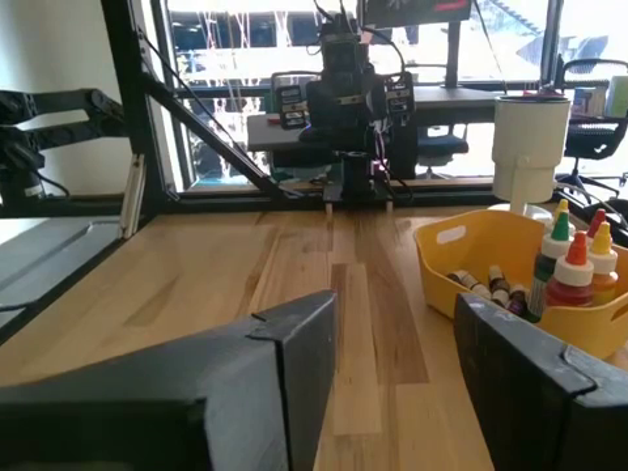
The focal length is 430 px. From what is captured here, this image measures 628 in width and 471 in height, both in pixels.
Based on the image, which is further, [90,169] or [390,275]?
[90,169]

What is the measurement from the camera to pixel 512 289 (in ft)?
1.43

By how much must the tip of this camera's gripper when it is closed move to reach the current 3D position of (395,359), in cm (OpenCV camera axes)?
(5.1, 9.2, 26.6)

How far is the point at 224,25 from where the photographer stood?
3.39 m

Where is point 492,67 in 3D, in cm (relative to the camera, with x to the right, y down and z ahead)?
(142.1, -133.8, 321.9)

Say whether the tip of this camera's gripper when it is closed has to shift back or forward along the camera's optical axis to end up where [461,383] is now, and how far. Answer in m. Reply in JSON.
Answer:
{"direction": "forward", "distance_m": 0.231}

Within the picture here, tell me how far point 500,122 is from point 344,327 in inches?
15.82

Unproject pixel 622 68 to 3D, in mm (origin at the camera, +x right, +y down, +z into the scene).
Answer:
(2173, -1182, 2743)

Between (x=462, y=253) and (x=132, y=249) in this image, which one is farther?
(x=132, y=249)

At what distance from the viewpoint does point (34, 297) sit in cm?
52.6

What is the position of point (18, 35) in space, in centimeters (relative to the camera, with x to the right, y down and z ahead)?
(-180.0, -122.7, 280.1)

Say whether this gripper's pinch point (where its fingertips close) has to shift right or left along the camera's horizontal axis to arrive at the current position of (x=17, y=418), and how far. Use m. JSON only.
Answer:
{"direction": "left", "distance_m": 0.048}

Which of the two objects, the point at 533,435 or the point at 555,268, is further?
the point at 555,268

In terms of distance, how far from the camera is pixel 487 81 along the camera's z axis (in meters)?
3.24

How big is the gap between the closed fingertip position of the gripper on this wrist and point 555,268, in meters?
0.27

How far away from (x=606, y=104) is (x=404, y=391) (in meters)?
2.45

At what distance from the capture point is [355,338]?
16.00 inches

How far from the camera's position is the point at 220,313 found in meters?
0.47

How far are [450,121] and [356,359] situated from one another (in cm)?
89.1

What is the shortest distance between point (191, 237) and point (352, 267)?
270 millimetres

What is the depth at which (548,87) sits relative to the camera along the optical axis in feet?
10.36

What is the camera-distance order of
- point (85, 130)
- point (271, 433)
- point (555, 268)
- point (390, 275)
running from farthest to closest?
point (85, 130), point (390, 275), point (555, 268), point (271, 433)

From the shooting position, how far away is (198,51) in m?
3.50

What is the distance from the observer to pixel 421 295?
471mm

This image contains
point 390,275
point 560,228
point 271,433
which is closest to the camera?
point 271,433

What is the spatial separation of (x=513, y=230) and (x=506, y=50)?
3.36 m

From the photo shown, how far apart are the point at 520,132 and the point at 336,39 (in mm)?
287
